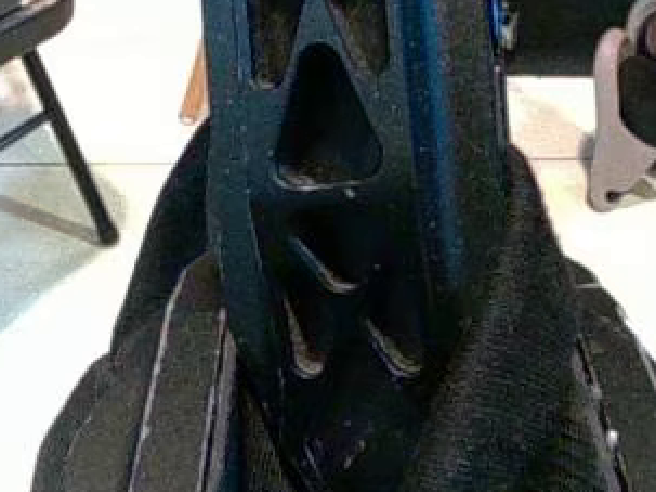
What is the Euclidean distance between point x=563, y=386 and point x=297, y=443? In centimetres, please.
2.5 centimetres.

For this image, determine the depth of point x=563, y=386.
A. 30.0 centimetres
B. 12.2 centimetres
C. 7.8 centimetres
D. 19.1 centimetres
C

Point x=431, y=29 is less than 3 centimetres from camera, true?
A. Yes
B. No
B

